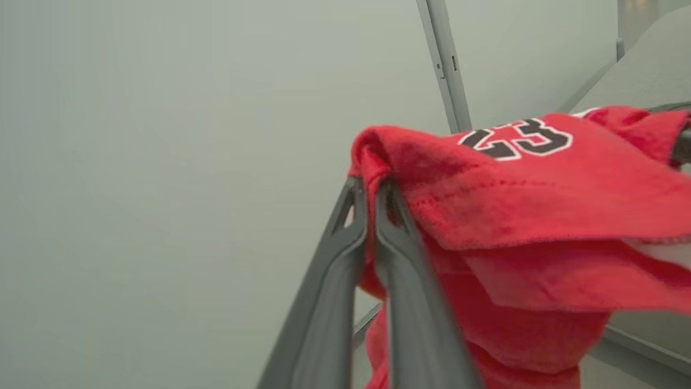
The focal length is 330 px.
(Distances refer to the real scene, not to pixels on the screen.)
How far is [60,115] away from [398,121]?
541 millimetres

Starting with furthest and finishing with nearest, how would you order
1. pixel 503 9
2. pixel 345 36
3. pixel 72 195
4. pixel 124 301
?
pixel 503 9 → pixel 345 36 → pixel 124 301 → pixel 72 195

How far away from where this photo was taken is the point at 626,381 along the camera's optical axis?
0.524 metres

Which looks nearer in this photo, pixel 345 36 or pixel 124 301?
pixel 124 301

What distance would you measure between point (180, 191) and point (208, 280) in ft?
0.503

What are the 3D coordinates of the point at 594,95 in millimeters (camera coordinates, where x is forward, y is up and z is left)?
(650, 210, -532)

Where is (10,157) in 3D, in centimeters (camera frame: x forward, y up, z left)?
(37.2, 4.1, 38.3)

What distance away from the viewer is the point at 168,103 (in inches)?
17.63

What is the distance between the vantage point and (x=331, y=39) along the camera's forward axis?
1.836 ft

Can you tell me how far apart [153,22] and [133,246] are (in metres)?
0.303

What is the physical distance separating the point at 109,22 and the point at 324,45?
306 millimetres

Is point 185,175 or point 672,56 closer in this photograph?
point 185,175

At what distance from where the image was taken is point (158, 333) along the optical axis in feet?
1.700

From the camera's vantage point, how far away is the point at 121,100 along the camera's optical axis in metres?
0.418

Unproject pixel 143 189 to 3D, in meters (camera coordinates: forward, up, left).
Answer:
(0.460, 0.008, 0.276)

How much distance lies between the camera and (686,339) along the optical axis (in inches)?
15.82

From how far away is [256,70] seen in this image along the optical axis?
1.647 feet

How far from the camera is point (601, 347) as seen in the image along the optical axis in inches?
22.70

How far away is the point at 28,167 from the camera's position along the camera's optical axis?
0.384 m

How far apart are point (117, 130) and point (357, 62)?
39.8 cm

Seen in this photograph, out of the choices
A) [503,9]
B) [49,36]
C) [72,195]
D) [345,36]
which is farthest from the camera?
[503,9]

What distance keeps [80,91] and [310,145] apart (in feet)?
1.067

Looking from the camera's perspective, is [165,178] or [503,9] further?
[503,9]
